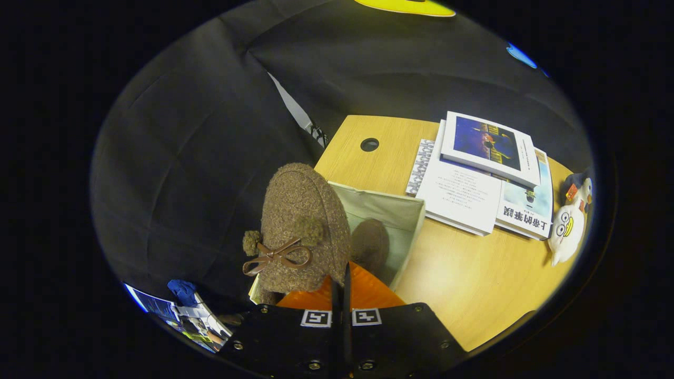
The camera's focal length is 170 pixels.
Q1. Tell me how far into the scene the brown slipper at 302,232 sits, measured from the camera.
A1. 11 cm

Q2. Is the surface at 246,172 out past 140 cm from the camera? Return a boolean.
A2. false

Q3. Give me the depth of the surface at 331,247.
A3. 11 cm

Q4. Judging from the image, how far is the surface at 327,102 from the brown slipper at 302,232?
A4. 72 cm

